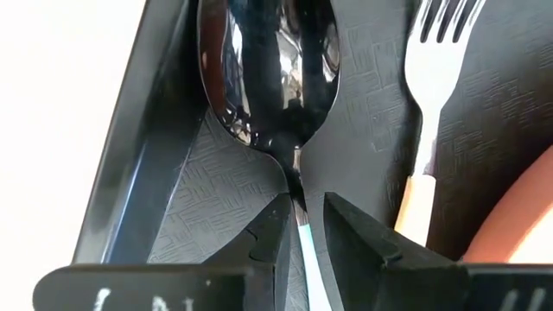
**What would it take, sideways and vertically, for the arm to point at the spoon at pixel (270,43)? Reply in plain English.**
The gripper is lined up with the spoon at pixel (270,43) once it moves 1.3 cm left and 5.9 cm up.

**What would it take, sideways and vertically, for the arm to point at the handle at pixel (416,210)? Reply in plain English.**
The gripper is lined up with the handle at pixel (416,210) once it moves 4.8 cm right and 0.5 cm down.

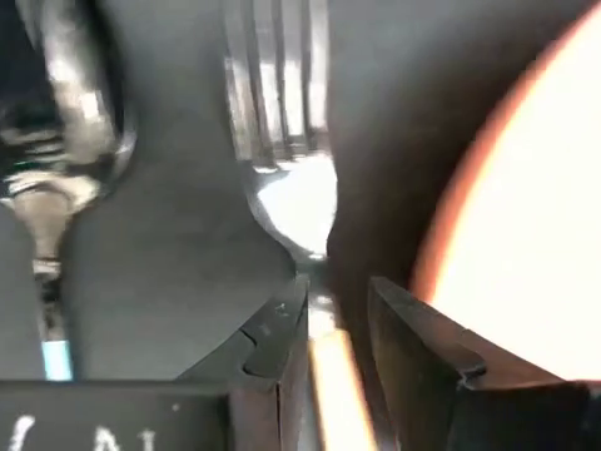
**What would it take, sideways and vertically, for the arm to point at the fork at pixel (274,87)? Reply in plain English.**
The gripper is lined up with the fork at pixel (274,87) once it moves 1.6 cm left and 5.4 cm up.

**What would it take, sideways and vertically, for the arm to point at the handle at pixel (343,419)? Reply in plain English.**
The gripper is lined up with the handle at pixel (343,419) once it moves 0.4 cm right and 4.2 cm down.

